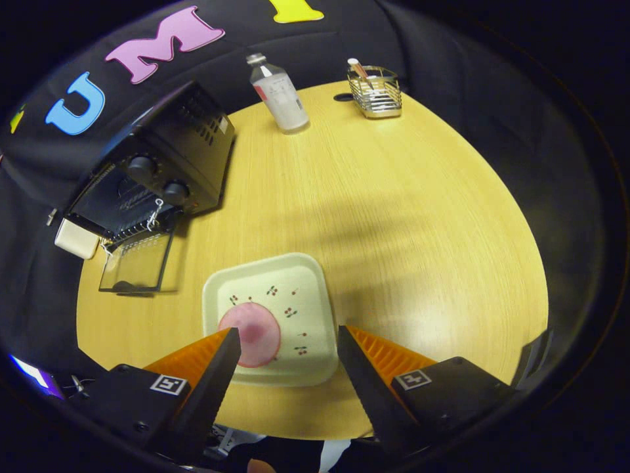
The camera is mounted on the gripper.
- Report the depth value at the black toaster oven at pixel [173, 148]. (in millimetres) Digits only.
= 204
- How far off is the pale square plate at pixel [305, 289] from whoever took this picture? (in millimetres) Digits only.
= 225
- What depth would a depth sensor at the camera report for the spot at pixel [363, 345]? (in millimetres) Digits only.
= 112
